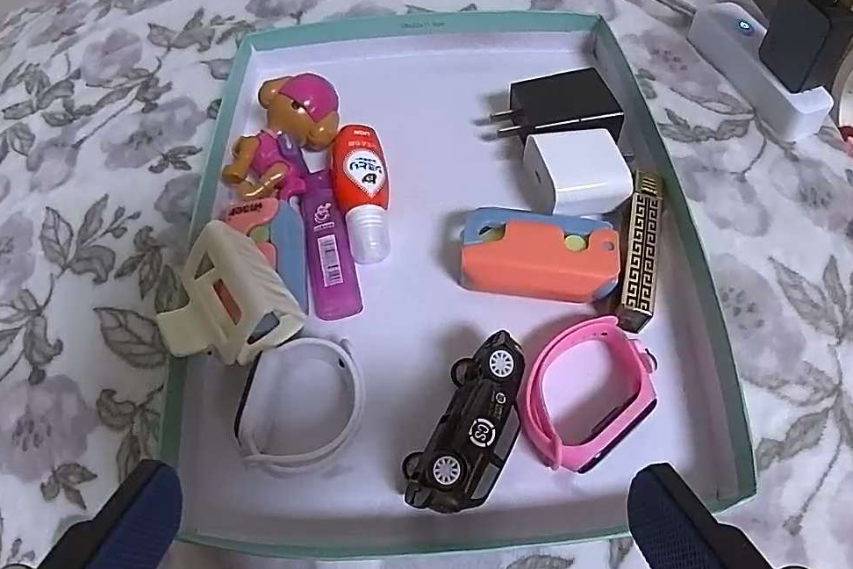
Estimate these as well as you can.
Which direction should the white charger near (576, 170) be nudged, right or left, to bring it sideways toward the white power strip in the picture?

right

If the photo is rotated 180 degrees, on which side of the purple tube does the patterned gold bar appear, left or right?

left

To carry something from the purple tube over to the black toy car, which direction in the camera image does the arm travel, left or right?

right

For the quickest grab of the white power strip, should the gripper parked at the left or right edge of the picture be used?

right

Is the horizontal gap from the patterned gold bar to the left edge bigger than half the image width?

yes

